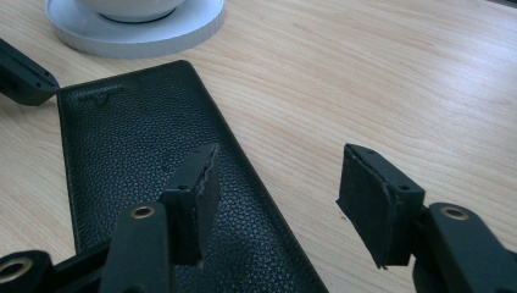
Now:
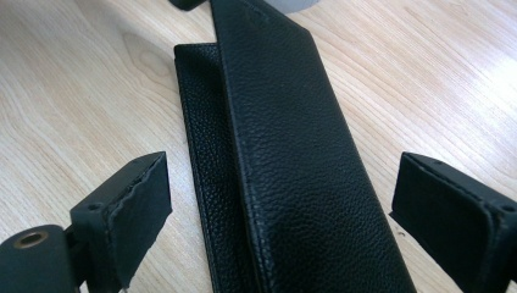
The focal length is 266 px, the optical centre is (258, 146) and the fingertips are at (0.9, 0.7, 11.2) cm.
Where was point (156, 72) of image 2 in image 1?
[49, 124]
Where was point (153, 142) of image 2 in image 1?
[41, 186]
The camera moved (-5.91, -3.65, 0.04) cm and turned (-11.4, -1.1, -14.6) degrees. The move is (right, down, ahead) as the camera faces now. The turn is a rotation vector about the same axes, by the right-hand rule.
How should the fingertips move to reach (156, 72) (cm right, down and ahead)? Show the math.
In image 1: (49, 124)
Lens distortion: small
Corrected for the turn = (49, 124) rotated by (11.4, 1.1, 14.6) degrees = (65, 16)
Disparity in x = 65 - 156 = -91 px
Pixels from centre = 65 - 258 = -193 px
Depth = (focal length * move right - pixels from centre * move ahead) / disparity = (266 * (-5.91) - (-193) * 0.04) / (-91) = (-1572.06 - (-7.72)) / (-91) = -1564.34 / (-91) = 17.2 cm
Right of the camera = (x - centre x) * depth / focal length = (156 - 258) * 17.2 / 266 = -6.6 cm
Down from the camera = (y - centre y) * depth / focal length = (72 - 146) * 17.2 / 266 = -4.8 cm
From the fingertips = (right, down, depth) - fingertips = (-6.6, -4.8, 17.2) - (0.9, 0.7, 11.2) = (-7.5, -5.5, 6.0) cm
Between the fingers? no
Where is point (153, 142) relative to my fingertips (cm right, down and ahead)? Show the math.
In image 1: (41, 186)
Lens distortion: small
Corrected for the turn = (41, 186) rotated by (11.4, 1.1, 14.6) degrees = (51, 78)
Disparity in x = 51 - 153 = -102 px
Pixels from centre = 51 - 258 = -207 px
Depth = (focal length * move right - pixels from centre * move ahead) / disparity = (266 * (-5.91) - (-207) * 0.04) / (-102) = (-1572.06 - (-8.28)) / (-102) = -1563.78 / (-102) = 15.3 cm
Right of the camera = (x - centre x) * depth / focal length = (153 - 258) * 15.3 / 266 = -6.0 cm
Down from the camera = (y - centre y) * depth / focal length = (142 - 146) * 15.3 / 266 = -0.2 cm
From the fingertips = (right, down, depth) - fingertips = (-6.0, -0.2, 15.3) - (0.9, 0.7, 11.2) = (-6.9, -0.9, 4.1) cm
Between the fingers? no
